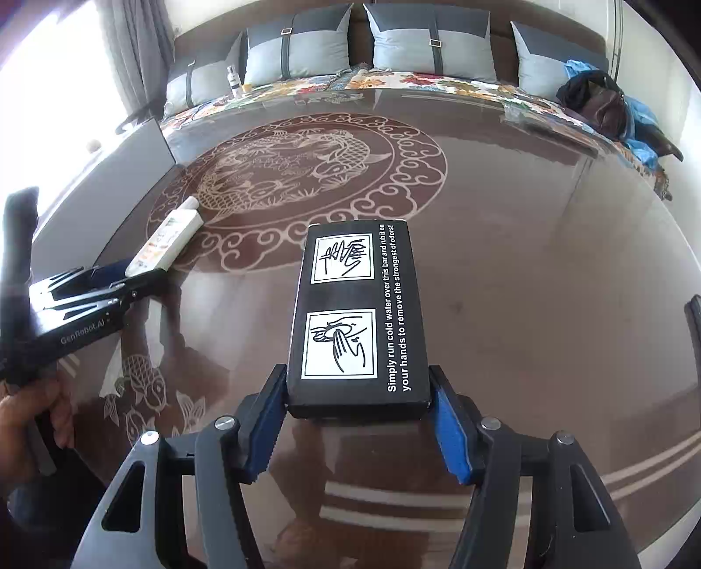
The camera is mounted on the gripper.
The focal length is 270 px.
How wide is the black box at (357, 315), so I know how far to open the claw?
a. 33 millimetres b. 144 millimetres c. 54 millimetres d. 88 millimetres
c. 54 millimetres
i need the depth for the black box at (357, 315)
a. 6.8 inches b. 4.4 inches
b. 4.4 inches
